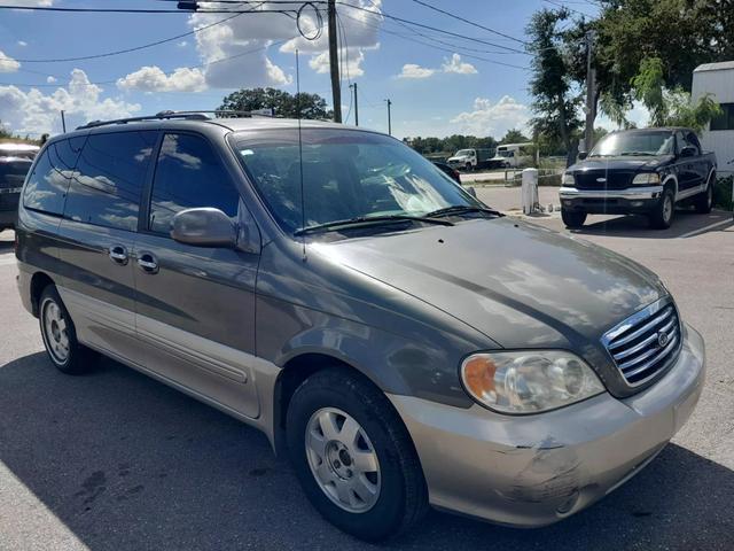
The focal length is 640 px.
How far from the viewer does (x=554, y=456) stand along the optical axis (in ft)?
7.15

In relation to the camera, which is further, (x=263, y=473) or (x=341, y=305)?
(x=263, y=473)

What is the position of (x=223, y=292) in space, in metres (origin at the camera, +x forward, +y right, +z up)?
(3.12, -0.70, -0.08)

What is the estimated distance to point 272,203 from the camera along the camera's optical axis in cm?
308

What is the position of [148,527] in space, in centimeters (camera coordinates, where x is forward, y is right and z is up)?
(290, -99, -114)

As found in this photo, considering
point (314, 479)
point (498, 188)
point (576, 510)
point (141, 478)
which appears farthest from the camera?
point (498, 188)

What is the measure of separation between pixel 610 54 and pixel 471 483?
107ft

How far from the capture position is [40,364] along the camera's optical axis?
530 centimetres

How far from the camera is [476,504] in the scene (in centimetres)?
232

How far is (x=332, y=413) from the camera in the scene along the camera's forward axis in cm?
269

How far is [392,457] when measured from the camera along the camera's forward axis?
2451 mm

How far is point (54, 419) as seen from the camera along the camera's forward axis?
164 inches

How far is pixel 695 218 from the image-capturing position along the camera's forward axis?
13695 millimetres

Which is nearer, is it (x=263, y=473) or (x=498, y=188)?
(x=263, y=473)

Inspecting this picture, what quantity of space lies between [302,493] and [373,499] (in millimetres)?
667

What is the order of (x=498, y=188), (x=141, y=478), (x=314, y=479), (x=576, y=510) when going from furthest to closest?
1. (x=498, y=188)
2. (x=141, y=478)
3. (x=314, y=479)
4. (x=576, y=510)

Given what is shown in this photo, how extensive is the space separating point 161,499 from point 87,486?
1.51 feet

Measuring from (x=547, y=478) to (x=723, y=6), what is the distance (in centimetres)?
2952

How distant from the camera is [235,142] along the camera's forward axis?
333 centimetres

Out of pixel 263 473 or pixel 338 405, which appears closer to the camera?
pixel 338 405

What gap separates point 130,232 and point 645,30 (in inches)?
1141

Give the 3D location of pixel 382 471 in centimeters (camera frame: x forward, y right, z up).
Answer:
(250, 6, -76)

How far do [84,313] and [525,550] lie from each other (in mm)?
3234
